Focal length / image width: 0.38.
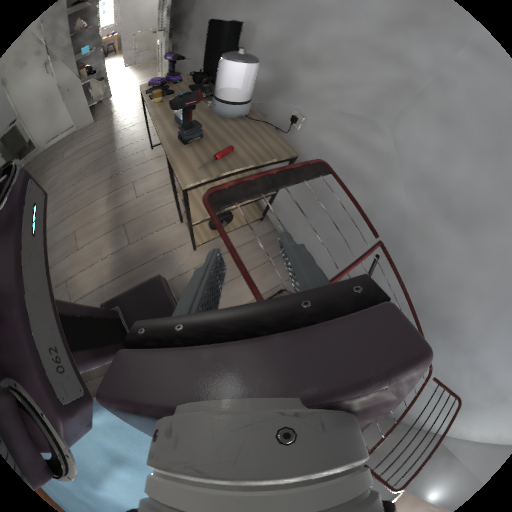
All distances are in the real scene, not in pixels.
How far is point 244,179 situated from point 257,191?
1.89 inches

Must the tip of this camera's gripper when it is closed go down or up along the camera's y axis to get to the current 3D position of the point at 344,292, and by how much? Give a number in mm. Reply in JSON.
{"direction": "down", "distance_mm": 18}

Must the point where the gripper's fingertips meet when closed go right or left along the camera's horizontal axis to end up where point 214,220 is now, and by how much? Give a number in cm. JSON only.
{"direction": "left", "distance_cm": 8.8}

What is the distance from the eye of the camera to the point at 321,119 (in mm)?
699

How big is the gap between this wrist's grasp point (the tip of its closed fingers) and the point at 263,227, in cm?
131.3

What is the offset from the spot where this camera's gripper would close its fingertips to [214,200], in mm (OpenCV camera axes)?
(-93, -127, 253)

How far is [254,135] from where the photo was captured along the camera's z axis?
2.716 ft

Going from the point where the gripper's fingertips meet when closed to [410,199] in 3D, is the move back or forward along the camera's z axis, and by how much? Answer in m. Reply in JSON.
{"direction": "forward", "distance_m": 0.353}

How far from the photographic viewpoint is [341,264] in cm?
104.5

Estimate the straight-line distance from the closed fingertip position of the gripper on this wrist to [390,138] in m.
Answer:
0.71

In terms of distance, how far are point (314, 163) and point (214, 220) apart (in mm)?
392

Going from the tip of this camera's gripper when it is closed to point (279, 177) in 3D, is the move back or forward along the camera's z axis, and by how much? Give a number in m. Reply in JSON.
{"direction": "forward", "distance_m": 0.322}

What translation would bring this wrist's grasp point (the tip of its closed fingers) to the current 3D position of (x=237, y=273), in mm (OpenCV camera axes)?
(-122, 123, 1136)

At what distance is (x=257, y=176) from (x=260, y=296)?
0.31m

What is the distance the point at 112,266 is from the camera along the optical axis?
1.12 m

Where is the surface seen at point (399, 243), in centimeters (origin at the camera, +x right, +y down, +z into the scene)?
(59.8, -5.2, 65.9)

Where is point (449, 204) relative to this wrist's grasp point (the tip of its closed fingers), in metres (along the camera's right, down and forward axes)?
(0.648, -0.167, 0.217)

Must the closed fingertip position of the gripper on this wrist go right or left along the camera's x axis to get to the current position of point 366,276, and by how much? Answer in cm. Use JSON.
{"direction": "right", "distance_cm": 5.0}

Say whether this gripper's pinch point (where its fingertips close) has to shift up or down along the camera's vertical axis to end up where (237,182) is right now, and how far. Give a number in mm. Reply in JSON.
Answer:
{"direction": "up", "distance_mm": 183}

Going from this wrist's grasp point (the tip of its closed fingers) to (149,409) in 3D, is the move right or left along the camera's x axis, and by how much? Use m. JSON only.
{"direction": "left", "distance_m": 0.026}
